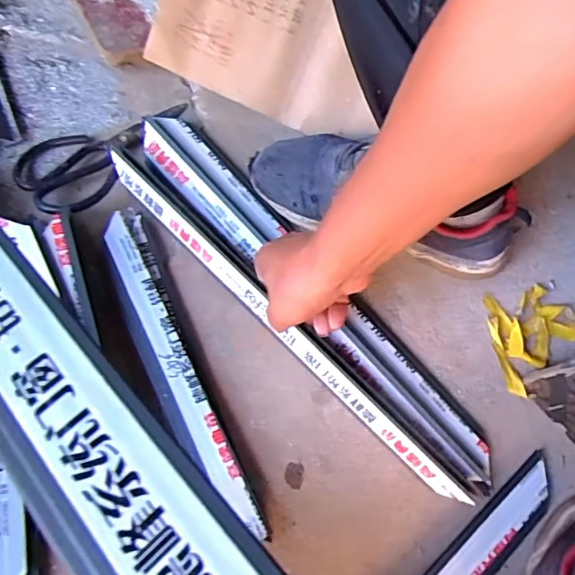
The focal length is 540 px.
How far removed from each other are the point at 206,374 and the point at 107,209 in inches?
8.06

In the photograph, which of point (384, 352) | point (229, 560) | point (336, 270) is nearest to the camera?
point (229, 560)

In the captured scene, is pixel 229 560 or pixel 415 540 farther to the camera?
pixel 415 540

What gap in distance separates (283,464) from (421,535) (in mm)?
143

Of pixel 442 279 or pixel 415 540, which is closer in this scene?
pixel 415 540

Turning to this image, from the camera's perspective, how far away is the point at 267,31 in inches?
23.39

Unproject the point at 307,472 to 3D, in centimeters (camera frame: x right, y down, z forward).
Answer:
(1.8, 17.4, 50.3)

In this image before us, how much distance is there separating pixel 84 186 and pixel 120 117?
0.313ft

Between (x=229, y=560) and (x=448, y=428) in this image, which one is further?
(x=448, y=428)

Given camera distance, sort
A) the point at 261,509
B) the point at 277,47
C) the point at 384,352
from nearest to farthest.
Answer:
the point at 261,509 → the point at 384,352 → the point at 277,47

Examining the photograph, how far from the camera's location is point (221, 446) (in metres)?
0.480

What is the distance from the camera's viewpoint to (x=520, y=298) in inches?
22.87

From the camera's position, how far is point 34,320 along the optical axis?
178mm

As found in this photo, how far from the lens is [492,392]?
54.8cm

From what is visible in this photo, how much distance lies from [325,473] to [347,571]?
8.5cm

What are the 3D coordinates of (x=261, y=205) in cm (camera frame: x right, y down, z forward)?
(-2.8, -8.8, 57.2)

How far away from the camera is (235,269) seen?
0.525 meters

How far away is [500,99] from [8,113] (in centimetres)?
53.0

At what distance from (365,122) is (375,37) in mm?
203

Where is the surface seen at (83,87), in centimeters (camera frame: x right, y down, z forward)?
(-23.4, -22.9, 61.4)

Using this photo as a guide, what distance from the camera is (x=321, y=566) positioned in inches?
18.81

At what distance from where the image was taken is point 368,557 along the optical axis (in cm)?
48.5

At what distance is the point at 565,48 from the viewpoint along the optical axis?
0.777 ft
